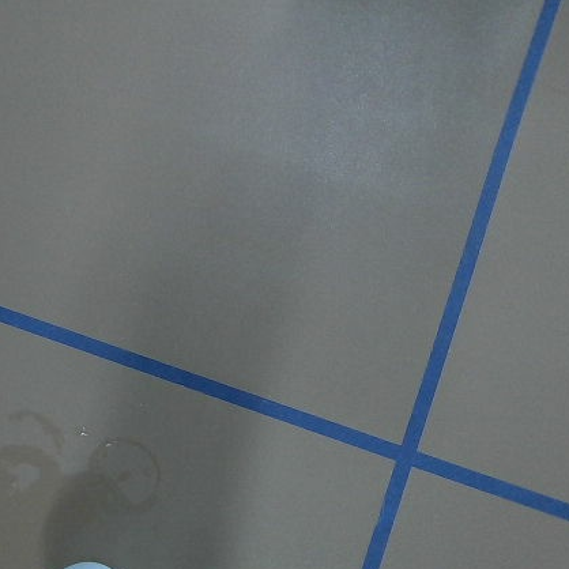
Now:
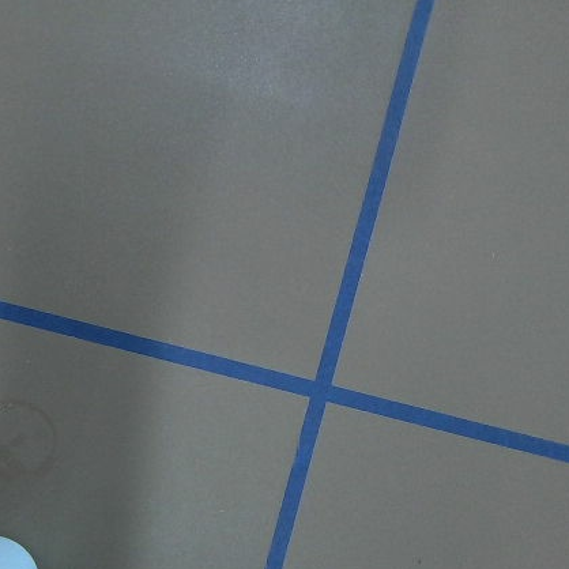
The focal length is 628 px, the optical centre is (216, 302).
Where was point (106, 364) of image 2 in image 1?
[210, 413]
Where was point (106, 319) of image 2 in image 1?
[214, 372]
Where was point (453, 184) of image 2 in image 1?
[538, 274]
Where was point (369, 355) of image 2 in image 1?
[453, 426]
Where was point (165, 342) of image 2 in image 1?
[264, 397]
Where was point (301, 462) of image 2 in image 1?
[384, 522]
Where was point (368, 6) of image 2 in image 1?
[463, 116]
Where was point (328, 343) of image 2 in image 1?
[415, 411]
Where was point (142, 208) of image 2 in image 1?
[253, 277]
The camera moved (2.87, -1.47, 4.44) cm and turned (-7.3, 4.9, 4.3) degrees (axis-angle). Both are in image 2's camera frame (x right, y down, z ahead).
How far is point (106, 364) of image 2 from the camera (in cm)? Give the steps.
Same point in image 1: (210, 413)
Lens distortion: small
Without the rotation = (210, 413) rotated by (7.3, -4.9, -4.3) degrees = (162, 334)
Shift in x = 162 − 106 = 56 px
Pixels from centre = 162 − 216 = -54 px
Depth = (focal length × move right − pixels from centre × move ahead) / shift = (628 × 2.87 − (-54) × 4.44) / 56 = (1802.36 − (-239.76)) / 56 = 2042.12 / 56 = 36.5 cm
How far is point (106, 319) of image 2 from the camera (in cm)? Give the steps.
Same point in image 1: (214, 372)
Lens distortion: small
Without the rotation = (214, 372) rotated by (7.3, -4.9, -4.3) degrees = (163, 294)
Shift in x = 163 − 106 = 57 px
Pixels from centre = 163 − 216 = -53 px
Depth = (focal length × move right − pixels from centre × move ahead) / shift = (628 × 2.87 − (-53) × 4.44) / 57 = (1802.36 − (-235.32)) / 57 = 2037.68 / 57 = 35.7 cm
